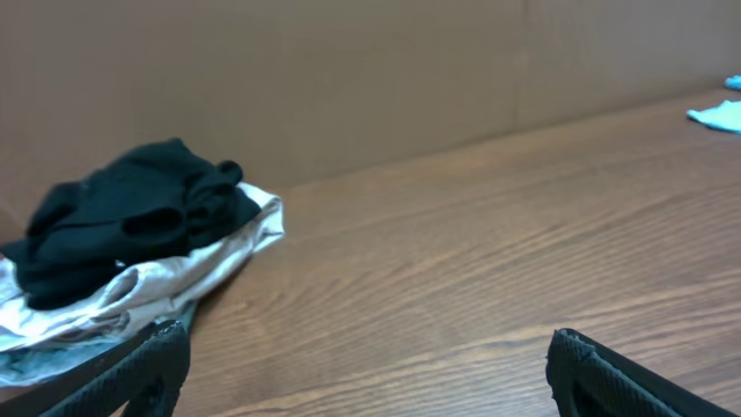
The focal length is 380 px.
What lateral correction lines the TCP up with the cloth at x=147, y=293? Answer in a sentence.
The left/right gap between the gripper fingers and the cloth at x=147, y=293 measures 186 mm left.
Give the along-axis distance from the fingertip plane to the cloth at x=147, y=293. Answer in a sentence.
In the pointing direction, the distance still to close between the jaws and the cloth at x=147, y=293 is 177 mm.
What lateral correction lines the TCP up with the black garment at x=158, y=204? Answer in a sentence.
I need to move sideways to line up with the black garment at x=158, y=204, and the move is 195 mm left.
